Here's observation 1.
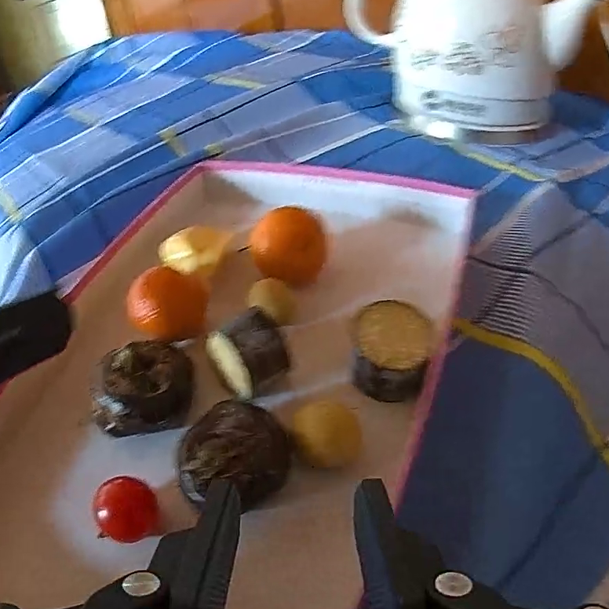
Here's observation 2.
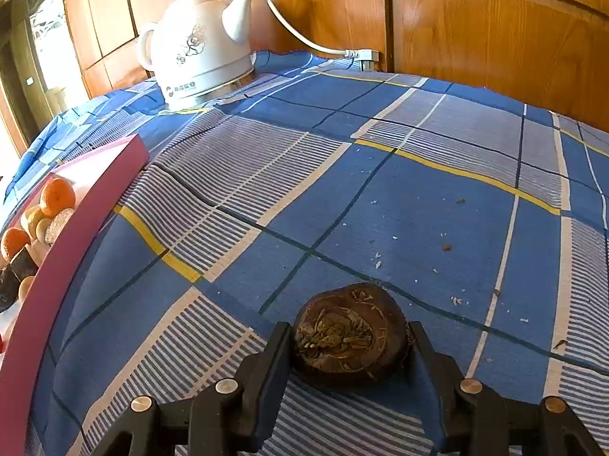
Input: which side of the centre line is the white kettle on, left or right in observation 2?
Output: left
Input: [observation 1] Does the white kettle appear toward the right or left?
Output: right
